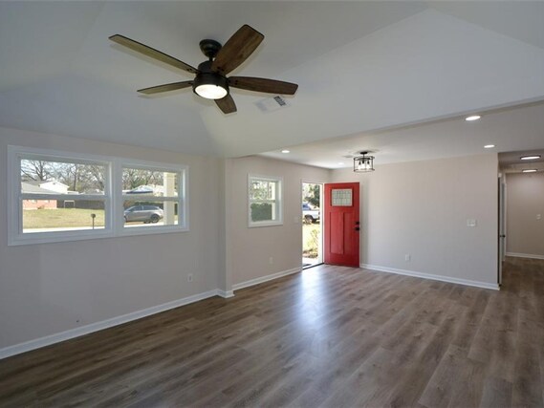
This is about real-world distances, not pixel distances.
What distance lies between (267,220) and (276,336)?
9.02 ft

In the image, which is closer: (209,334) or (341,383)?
(341,383)

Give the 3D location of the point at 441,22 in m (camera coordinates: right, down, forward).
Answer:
(1.12, -1.20, 1.74)

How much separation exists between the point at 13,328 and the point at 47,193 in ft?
4.61

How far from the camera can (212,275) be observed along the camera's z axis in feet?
15.2

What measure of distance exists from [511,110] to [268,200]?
13.1 ft

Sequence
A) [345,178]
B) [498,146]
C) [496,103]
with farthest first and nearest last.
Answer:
1. [345,178]
2. [498,146]
3. [496,103]

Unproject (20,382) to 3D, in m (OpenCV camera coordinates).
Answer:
(-2.16, 1.54, 2.42)

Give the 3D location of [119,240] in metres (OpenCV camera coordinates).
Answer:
(-1.96, 0.47, 3.59)

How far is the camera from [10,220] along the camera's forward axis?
283 cm

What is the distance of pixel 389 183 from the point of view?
235 inches

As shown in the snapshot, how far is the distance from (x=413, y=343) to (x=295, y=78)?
303cm

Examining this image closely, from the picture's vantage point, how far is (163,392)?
7.41ft

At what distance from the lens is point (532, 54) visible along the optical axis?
1.70 m

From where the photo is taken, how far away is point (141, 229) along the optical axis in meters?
3.79

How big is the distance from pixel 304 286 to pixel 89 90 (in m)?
4.27

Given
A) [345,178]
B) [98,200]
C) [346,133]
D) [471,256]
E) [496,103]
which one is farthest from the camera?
[345,178]

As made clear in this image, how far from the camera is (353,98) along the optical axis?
2513mm

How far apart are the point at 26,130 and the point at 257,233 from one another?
140 inches

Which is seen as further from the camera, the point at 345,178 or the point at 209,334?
the point at 345,178

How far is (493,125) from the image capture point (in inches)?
122

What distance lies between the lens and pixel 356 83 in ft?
7.81

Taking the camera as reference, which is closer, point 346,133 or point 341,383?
point 341,383
